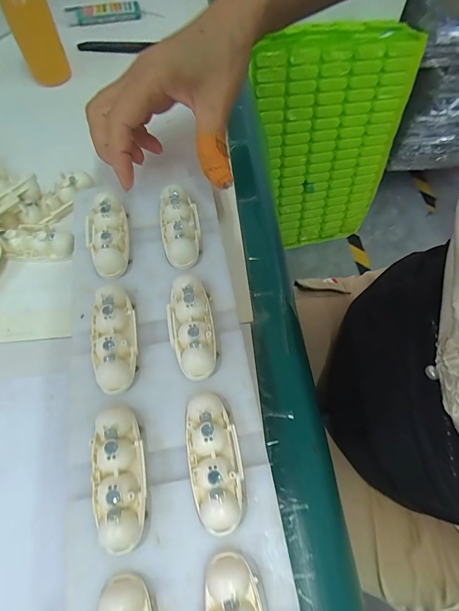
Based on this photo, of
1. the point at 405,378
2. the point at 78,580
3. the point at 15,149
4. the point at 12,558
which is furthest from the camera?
the point at 15,149

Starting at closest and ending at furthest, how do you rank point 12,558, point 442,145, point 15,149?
point 12,558, point 15,149, point 442,145

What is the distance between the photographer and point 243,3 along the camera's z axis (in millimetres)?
240

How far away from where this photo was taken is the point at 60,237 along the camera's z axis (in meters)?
0.258

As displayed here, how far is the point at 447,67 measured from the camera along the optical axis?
38.03 inches

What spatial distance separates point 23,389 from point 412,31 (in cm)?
108.6

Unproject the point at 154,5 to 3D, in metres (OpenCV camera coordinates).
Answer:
(-0.089, -0.354, 0.436)

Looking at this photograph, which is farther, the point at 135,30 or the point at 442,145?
the point at 442,145

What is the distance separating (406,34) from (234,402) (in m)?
1.033

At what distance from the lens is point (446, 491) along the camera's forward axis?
245 mm

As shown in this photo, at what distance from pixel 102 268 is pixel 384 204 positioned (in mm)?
1412

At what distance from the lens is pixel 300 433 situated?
21.0 centimetres

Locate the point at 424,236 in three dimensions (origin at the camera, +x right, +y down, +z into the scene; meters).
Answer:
(0.684, -0.242, 1.292)

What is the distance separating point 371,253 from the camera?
1290 millimetres

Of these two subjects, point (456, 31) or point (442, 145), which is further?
point (442, 145)

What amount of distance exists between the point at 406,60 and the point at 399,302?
86.1 cm

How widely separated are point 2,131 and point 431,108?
107.1cm

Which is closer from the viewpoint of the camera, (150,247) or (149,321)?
(149,321)

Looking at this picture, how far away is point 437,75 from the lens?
3.194 feet

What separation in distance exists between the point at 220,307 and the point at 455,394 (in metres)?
0.150

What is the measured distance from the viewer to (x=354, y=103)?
0.943 metres

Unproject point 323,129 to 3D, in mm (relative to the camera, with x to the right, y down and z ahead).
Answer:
(250, -470, 984)

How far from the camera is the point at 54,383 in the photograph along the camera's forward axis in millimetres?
222
